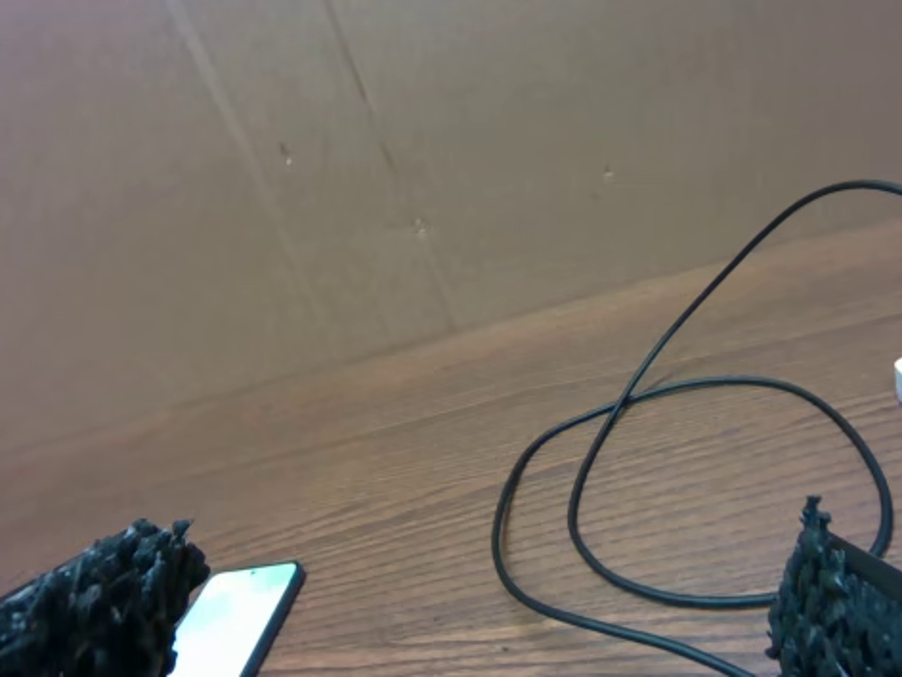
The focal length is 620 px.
How far apart are the fingertips and the phone? Reply in plain English. -> About 34.8 cm from the phone.
